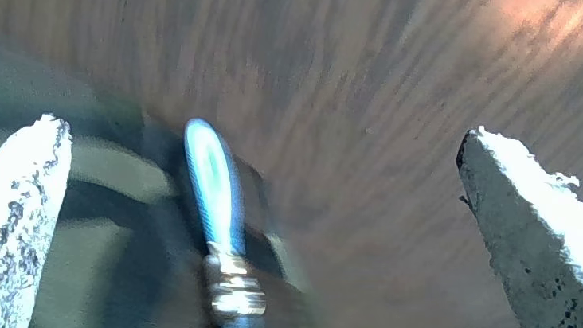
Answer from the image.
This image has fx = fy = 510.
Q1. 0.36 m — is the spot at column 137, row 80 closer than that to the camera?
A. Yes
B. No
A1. A. Yes

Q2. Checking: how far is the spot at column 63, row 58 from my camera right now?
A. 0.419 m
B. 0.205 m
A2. B. 0.205 m

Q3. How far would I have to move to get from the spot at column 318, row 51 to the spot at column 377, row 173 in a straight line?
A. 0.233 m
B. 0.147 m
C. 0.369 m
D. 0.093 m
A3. D. 0.093 m

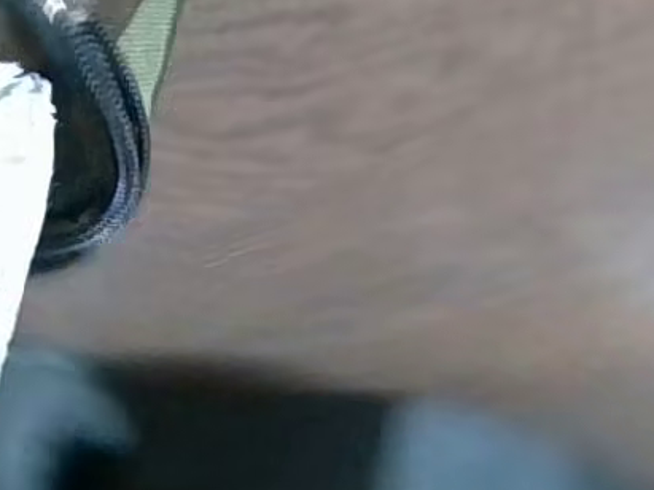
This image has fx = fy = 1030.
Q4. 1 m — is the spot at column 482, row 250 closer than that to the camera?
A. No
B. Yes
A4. B. Yes

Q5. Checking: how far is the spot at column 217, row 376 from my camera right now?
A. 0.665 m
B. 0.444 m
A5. A. 0.665 m

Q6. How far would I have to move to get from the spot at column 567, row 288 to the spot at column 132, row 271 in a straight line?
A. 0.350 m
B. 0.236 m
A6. B. 0.236 m

